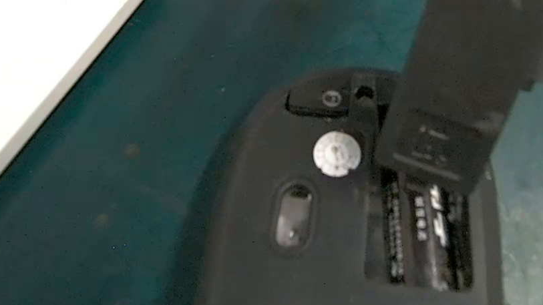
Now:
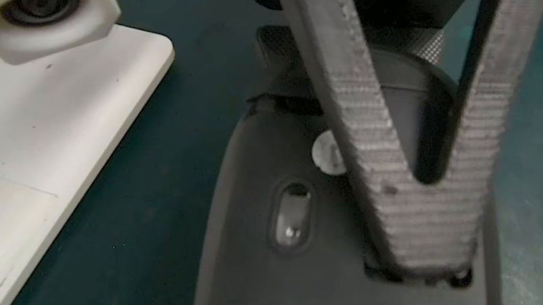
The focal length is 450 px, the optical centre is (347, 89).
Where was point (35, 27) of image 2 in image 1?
moved
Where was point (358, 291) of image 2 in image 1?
moved
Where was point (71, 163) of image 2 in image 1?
out of view
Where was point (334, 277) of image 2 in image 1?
moved
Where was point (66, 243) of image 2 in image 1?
out of view
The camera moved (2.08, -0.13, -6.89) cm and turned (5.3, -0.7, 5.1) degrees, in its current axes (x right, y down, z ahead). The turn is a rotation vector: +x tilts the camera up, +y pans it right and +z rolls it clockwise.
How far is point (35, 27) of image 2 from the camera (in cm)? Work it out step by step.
Same point in image 1: it moved, so can't triangulate
Depth ~ 9.7 cm
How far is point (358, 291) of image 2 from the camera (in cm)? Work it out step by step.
Same point in image 1: it moved, so can't triangulate
Depth ~ 7.7 cm
